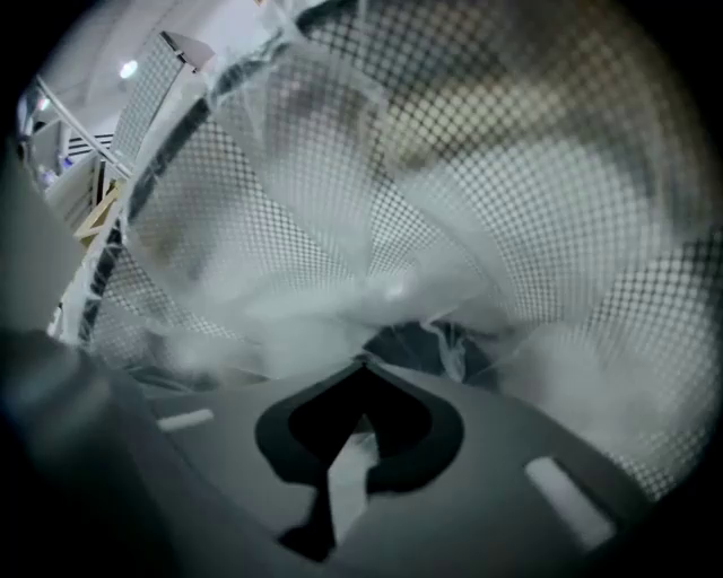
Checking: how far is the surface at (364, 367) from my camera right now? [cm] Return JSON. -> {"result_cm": 9.8}
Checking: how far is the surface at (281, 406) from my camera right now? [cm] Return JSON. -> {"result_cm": 5.5}
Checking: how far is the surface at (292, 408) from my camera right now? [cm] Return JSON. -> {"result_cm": 5.6}
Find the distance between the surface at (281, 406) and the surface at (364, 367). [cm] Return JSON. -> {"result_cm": 5.4}
